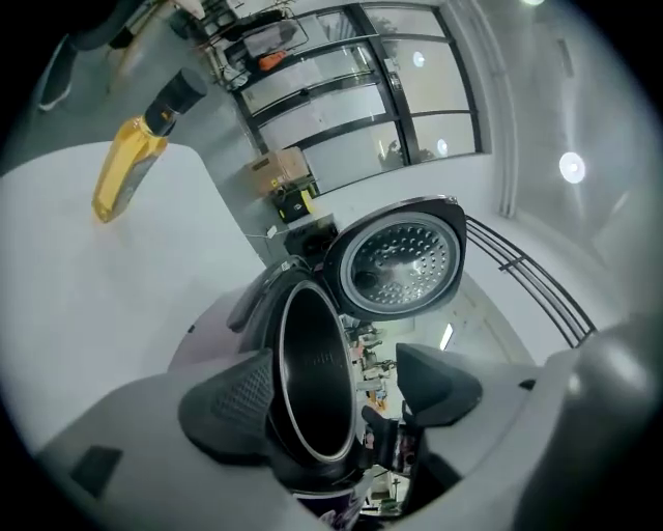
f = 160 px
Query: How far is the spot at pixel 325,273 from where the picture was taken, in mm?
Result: 289 millimetres.
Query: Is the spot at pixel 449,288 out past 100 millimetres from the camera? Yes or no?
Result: Yes.
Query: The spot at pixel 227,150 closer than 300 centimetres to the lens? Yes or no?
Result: Yes.
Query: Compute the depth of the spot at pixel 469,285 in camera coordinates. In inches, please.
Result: 68.8 inches.
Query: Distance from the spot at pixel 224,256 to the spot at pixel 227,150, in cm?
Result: 213.5 centimetres.
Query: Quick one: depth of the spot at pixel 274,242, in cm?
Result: 204.1 centimetres.
